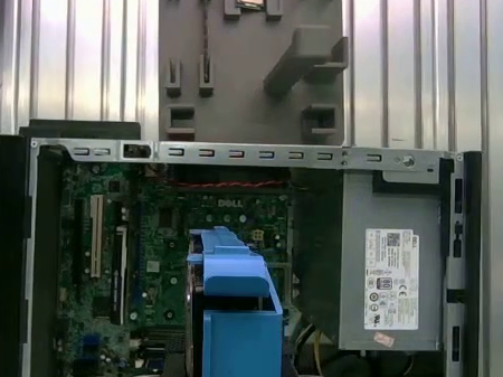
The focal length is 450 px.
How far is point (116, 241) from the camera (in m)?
0.41
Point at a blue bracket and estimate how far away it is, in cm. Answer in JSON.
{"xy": [241, 342], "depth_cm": 11.5}
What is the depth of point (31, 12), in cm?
50.0
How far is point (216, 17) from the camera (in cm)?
49.6
